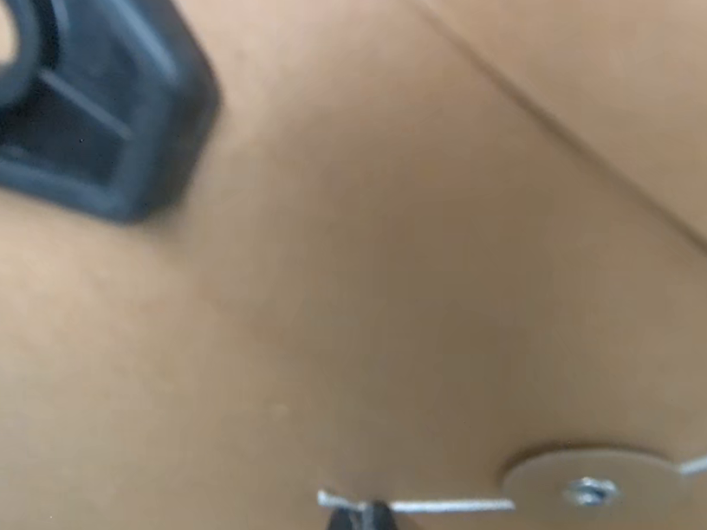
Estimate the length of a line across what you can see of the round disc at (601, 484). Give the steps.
Real size ≈ 2.5 cm
Edge pixels: (502, 484), (684, 484)
Size in pixels = 684 - 502 = 182 px
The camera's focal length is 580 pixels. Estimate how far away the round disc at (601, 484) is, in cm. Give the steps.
Depth = focal length · real size / size in pixels = 580 · 2.5 / 182 = 8.0 cm
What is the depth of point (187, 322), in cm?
8.1
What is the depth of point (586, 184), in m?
0.063
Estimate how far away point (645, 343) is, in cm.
7.3
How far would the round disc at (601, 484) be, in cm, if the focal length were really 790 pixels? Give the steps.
Depth = focal length · real size / size in pixels = 790 · 2.5 / 182 = 10.9 cm
